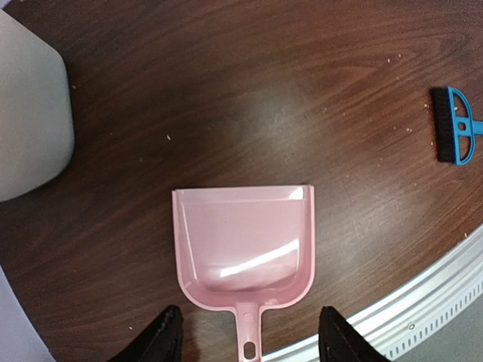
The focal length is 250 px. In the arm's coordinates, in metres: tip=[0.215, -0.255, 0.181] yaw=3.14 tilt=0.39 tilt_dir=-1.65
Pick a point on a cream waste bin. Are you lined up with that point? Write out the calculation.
Cream waste bin: pixel (30, 121)
Where the gripper would land: (245, 233)
Error right in the picture ≈ -0.200 m
Error up in the picture ≈ 0.112 m
Picture right, in the arm's axes = (cos(yaw), sin(yaw)) = (cos(3.14), sin(3.14)) = (-1.000, 0.002)
Picture up, in the arm's axes = (-sin(yaw), cos(yaw)) = (-0.002, -1.000)
Move = error right · picture right + error up · picture up = -0.200 · (-1.000, 0.002) + 0.112 · (-0.002, -1.000) = (0.200, -0.112) m
New position = tip + move = (0.215, -0.255) + (0.200, -0.112) = (0.415, -0.367) m
Distance to move = √(0.200² + (-0.112)²) = 0.229 m
Lined up (within 0.02 m)? 0.229 ≥ 0.02, so no
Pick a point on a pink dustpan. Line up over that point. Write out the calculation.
Pink dustpan: pixel (241, 241)
Where the gripper would land: (245, 233)
Error right in the picture ≈ -0.004 m
Error up in the picture ≈ -0.010 m
Picture right, in the arm's axes = (cos(yaw), sin(yaw)) = (cos(3.14), sin(3.14)) = (-1.000, 0.002)
Picture up, in the arm's axes = (-sin(yaw), cos(yaw)) = (-0.002, -1.000)
Move = error right · picture right + error up · picture up = -0.004 · (-1.000, 0.002) + (-0.010) · (-0.002, -1.000) = (0.004, 0.010) m
New position = tip + move = (0.215, -0.255) + (0.004, 0.010) = (0.219, -0.245) m
Distance to move = √(0.004² + 0.010²) = 0.011 m
Already lined up (within 0.02 m)? 0.011 < 0.02, so yes
